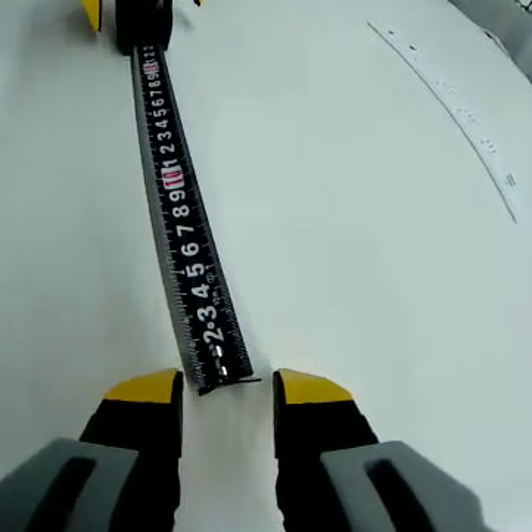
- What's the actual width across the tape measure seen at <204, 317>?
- 1.0 in
